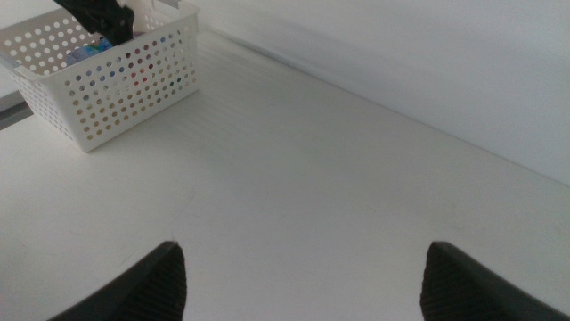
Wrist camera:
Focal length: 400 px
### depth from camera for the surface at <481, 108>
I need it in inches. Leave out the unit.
23.4

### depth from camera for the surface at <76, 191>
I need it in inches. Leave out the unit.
21.8

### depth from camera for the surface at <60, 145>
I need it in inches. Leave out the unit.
24.3

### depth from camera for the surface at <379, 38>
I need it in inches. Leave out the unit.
25.2

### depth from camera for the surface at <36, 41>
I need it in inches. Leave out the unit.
24.7

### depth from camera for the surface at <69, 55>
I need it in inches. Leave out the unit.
25.9

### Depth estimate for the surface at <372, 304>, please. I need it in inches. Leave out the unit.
17.3

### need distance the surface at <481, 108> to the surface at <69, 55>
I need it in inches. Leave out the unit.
25.5

